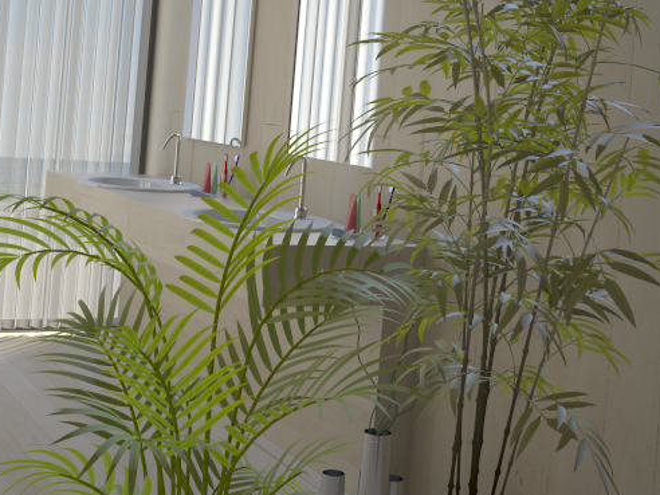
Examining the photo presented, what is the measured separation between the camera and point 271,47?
4.60 metres

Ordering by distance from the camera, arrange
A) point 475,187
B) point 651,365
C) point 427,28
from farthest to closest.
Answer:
point 475,187
point 651,365
point 427,28

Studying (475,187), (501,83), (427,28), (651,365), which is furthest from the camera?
(475,187)

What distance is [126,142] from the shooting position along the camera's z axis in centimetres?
573

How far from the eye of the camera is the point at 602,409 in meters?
2.91

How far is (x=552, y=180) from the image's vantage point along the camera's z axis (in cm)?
206

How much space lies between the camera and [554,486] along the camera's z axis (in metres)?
3.08

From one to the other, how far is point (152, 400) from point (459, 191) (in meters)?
1.65

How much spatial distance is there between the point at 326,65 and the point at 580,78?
140cm

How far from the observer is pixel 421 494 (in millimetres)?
3622

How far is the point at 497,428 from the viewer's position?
10.8ft

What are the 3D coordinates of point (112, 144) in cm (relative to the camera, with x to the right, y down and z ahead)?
(-105, -50, 569)

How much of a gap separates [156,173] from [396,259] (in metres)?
2.42

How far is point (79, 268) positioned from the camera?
18.8 ft

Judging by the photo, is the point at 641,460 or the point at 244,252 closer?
the point at 244,252

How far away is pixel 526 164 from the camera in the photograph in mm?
2395

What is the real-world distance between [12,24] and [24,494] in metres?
2.61

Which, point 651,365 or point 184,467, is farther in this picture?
point 184,467

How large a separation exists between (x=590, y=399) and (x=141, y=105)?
3305mm

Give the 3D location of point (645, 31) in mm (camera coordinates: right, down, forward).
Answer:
(749, -510, 2765)

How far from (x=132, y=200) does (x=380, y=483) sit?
158cm

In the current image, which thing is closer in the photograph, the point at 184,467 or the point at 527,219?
the point at 527,219

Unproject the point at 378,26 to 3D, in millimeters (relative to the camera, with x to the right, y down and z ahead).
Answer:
(162, -731, 3875)
